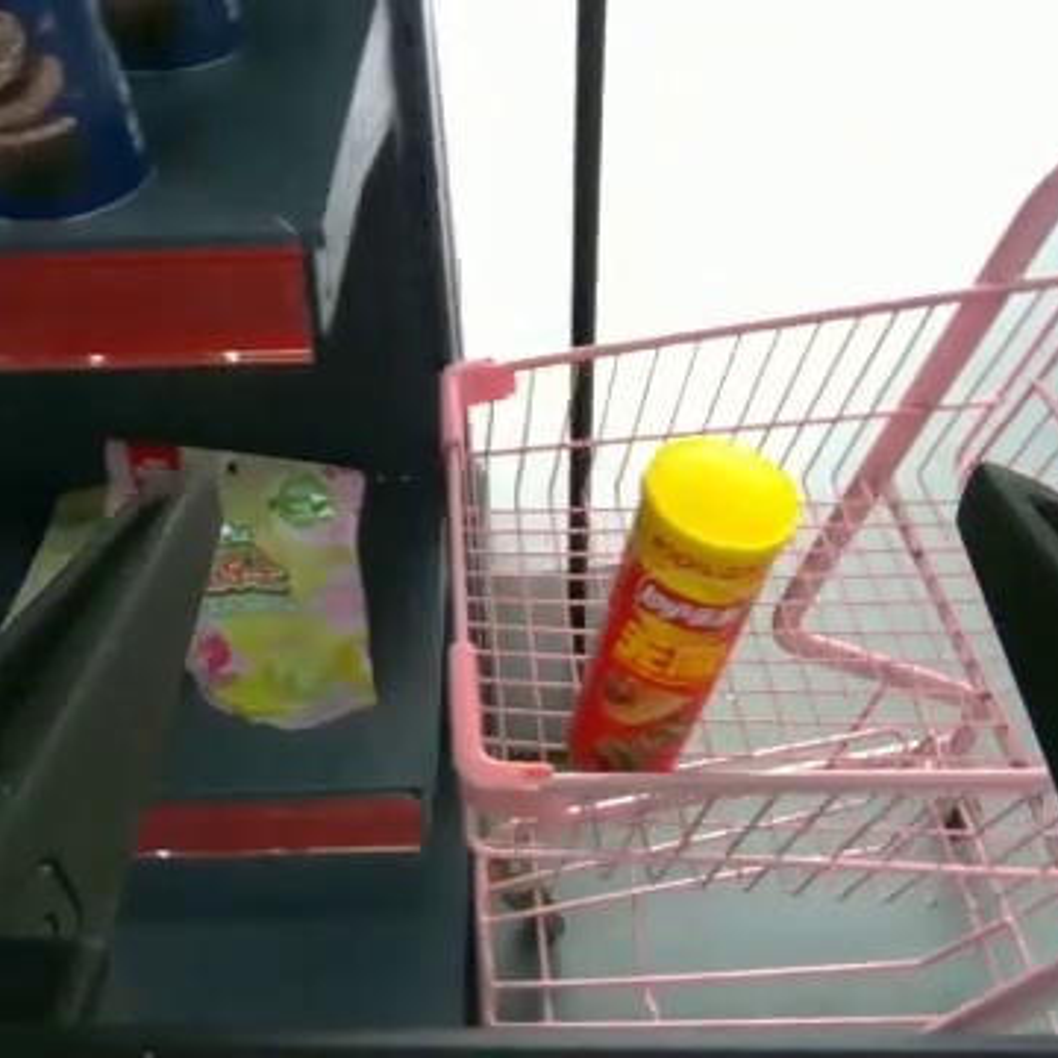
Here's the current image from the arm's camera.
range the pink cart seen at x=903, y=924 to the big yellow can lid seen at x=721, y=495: 869 millimeters
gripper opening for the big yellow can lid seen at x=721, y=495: 65 millimeters
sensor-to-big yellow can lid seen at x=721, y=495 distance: 419 millimeters
